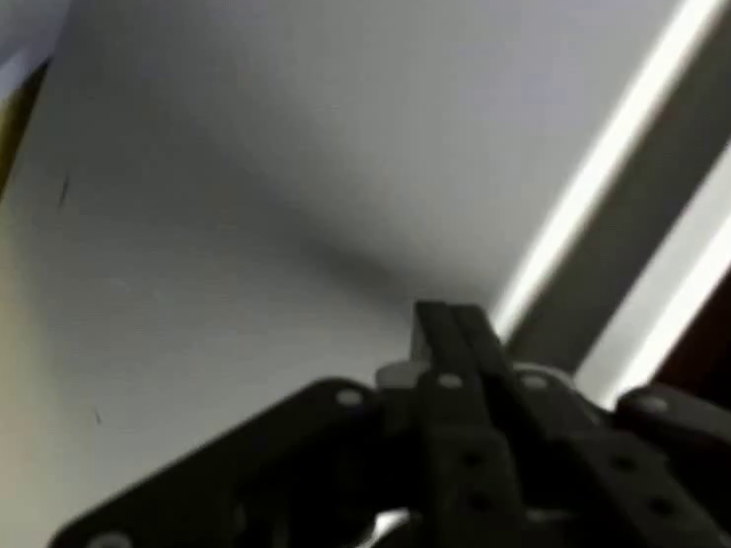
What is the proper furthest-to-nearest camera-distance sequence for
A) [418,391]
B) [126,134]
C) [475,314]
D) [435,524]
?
[126,134] > [475,314] > [418,391] > [435,524]

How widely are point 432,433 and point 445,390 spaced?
19 mm

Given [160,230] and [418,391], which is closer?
[418,391]

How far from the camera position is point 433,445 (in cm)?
10.0

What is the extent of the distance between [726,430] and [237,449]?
0.075 m

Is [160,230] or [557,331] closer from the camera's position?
[557,331]

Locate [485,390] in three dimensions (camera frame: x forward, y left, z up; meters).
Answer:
(0.131, -0.021, -0.021)

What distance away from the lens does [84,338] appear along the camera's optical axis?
11.56 inches

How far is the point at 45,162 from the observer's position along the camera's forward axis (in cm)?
33.1

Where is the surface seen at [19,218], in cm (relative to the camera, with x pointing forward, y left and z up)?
(35.0, 17.3, 2.8)

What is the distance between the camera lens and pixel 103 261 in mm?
286

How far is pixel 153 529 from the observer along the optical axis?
0.087m

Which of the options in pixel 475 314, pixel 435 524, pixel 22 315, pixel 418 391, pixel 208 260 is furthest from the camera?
pixel 22 315

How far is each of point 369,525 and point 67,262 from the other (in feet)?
0.758

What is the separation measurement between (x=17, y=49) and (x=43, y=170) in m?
0.093

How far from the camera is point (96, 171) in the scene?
29.6 cm

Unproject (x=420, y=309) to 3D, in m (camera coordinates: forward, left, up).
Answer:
(0.157, -0.012, -0.008)

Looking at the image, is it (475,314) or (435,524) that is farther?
(475,314)

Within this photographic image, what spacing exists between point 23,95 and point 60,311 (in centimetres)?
14.4

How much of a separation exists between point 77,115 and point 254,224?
5.54 inches

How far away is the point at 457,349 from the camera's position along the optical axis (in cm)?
13.8

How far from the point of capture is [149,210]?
0.865 ft

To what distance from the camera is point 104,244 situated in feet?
0.938
